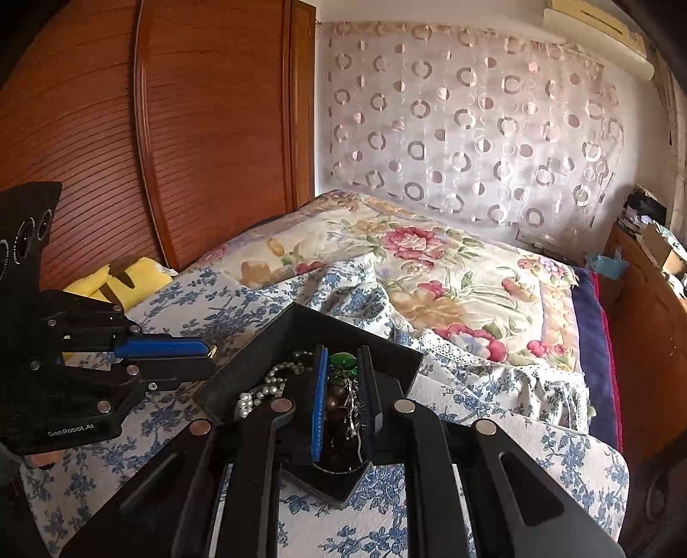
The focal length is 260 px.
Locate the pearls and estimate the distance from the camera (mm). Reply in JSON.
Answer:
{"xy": [262, 387], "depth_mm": 215}

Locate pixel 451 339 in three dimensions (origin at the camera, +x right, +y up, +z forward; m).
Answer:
(0.276, -0.125, 0.618)

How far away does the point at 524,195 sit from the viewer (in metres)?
1.423

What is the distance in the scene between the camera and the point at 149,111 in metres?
0.513

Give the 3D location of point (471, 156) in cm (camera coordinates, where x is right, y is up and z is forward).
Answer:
(89.2, 91.8, 149.9)

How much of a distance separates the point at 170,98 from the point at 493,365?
120.9cm

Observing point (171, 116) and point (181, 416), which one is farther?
point (171, 116)

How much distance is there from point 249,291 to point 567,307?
1.053 m

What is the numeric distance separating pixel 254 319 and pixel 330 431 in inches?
6.71

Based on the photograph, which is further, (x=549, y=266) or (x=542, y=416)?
(x=549, y=266)

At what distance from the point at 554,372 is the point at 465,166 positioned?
1.543 meters

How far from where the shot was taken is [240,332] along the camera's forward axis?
286 millimetres

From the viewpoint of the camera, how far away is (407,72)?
1.357 metres

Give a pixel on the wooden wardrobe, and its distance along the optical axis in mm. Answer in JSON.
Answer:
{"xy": [172, 129], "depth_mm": 627}

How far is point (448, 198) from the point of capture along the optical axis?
1.755 meters

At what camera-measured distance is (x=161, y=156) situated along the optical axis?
638mm

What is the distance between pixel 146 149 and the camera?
571mm

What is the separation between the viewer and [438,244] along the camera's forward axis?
3.429 ft

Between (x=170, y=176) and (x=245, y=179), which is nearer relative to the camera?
(x=170, y=176)

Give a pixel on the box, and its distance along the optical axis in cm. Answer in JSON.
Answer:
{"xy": [274, 343], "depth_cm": 22.9}
